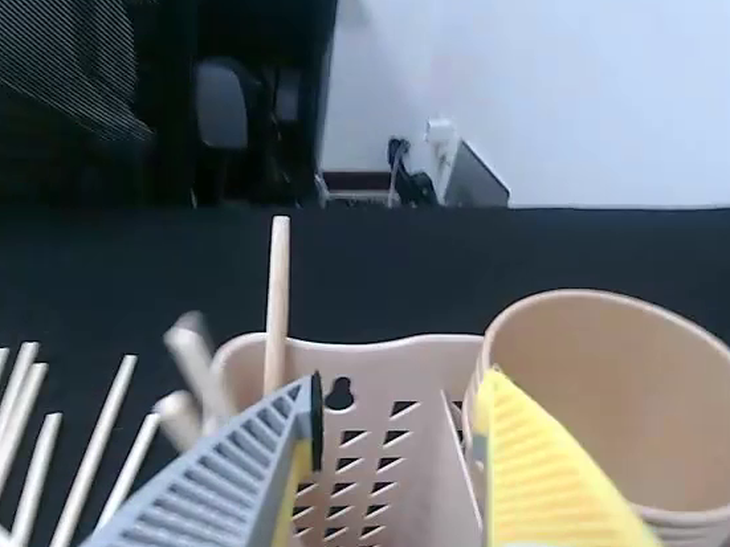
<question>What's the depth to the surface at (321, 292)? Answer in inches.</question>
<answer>The surface at (321, 292) sits about 17.3in away.</answer>
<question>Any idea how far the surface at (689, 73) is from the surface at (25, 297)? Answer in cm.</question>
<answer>Around 96.5cm, point to point.</answer>
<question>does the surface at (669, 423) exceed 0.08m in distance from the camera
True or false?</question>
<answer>true</answer>
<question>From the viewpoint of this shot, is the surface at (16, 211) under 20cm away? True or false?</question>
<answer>false</answer>
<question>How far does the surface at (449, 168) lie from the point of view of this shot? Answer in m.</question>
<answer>1.700m, roughly.</answer>
